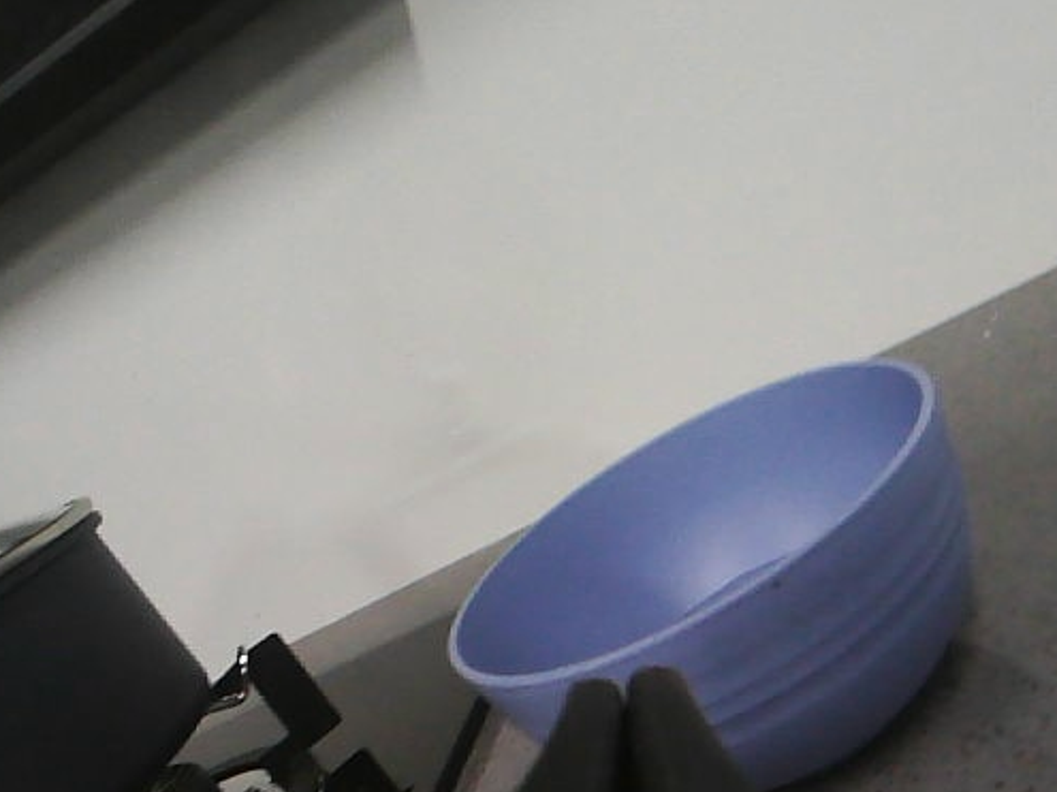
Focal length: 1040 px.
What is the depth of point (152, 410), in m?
0.63
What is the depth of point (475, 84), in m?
0.55
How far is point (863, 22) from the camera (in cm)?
52.3
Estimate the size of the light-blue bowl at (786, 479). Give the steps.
Physical span ≈ 12.0 cm
Edge pixels: (510, 716), (961, 491)
Span in pixels = √((961 - 510)² + (716 - 491)²) = 504 px
